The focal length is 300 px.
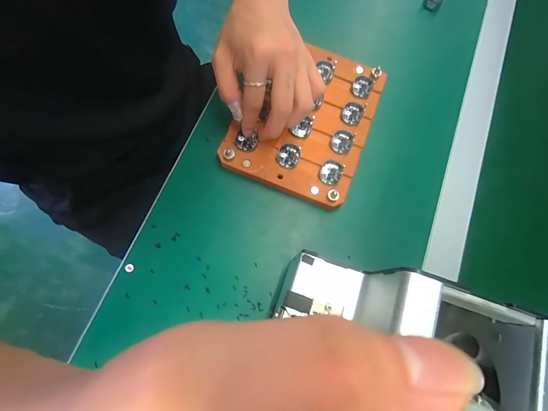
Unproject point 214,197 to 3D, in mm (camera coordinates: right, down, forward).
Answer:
(-66, -9, 336)

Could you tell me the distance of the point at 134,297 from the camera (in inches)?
11.71

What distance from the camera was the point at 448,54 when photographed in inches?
16.91

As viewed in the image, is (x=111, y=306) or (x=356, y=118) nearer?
(x=111, y=306)

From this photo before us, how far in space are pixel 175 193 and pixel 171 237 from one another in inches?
1.91

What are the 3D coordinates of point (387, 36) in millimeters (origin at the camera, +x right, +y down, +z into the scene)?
(181, -269, 479)

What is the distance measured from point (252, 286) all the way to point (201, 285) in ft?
0.170

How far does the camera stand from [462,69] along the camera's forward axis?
410 mm

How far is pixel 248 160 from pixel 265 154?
2.1cm

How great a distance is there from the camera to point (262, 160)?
33.5 centimetres

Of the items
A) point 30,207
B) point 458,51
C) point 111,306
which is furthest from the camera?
point 30,207

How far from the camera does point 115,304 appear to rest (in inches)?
11.51

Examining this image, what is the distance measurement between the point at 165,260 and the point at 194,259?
1.14 inches

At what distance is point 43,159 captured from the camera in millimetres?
315

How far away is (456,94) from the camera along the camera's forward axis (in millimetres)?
404

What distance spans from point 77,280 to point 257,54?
99.1cm

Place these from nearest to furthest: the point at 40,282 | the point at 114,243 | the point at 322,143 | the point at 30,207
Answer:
1. the point at 322,143
2. the point at 114,243
3. the point at 40,282
4. the point at 30,207

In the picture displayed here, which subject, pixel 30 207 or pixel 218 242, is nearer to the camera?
pixel 218 242

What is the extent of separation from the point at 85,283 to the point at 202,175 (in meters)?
0.839

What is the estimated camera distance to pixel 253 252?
1.051 feet

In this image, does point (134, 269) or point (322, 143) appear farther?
point (322, 143)

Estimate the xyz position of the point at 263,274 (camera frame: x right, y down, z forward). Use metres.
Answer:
(-0.011, 0.072, 0.314)

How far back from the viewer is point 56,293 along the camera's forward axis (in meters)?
0.927
